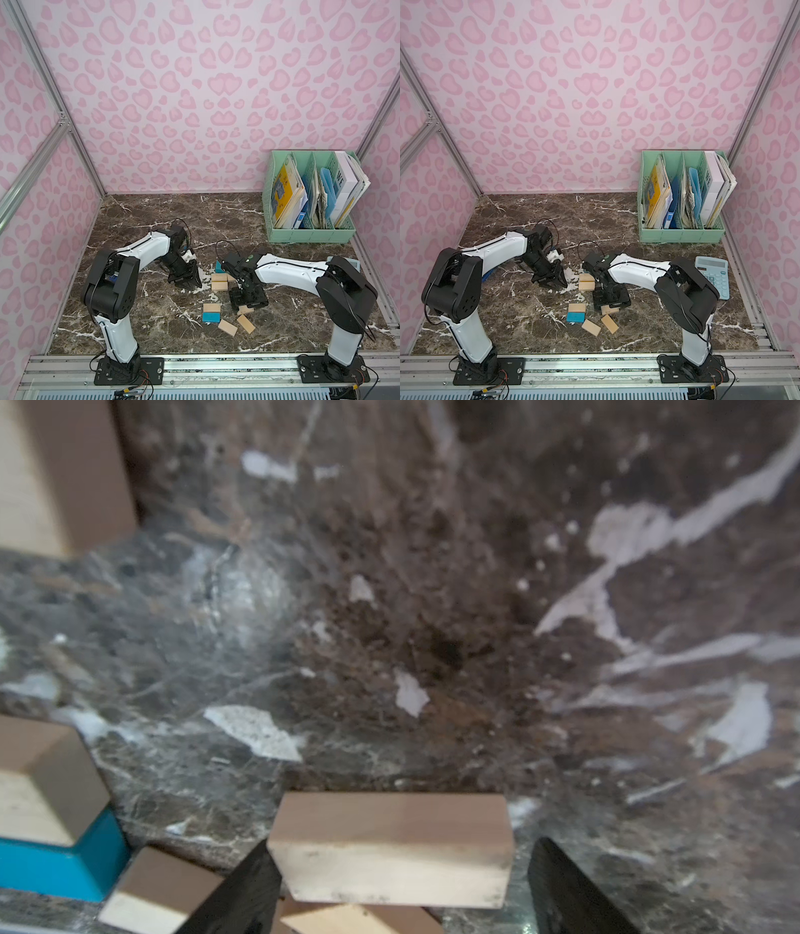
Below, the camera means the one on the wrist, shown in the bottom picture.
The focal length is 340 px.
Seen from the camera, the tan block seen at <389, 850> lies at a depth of 8 cm.
